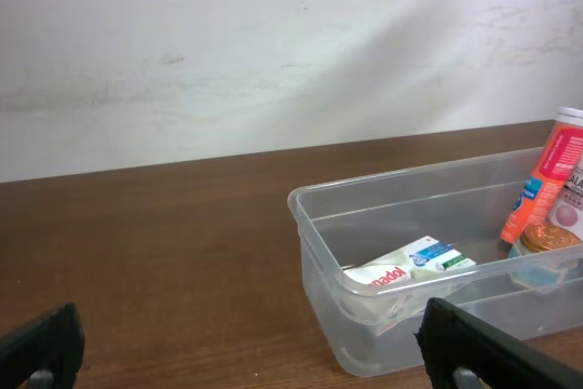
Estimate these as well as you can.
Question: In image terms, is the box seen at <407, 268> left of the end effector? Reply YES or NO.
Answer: NO

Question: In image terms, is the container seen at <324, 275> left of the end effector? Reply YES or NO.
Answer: NO

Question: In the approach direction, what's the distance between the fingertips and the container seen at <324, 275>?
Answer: 0.105 m

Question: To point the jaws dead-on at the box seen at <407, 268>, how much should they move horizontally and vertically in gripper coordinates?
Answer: 0.135 m right, 0.121 m down

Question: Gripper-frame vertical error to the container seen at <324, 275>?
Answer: 0.070 m down

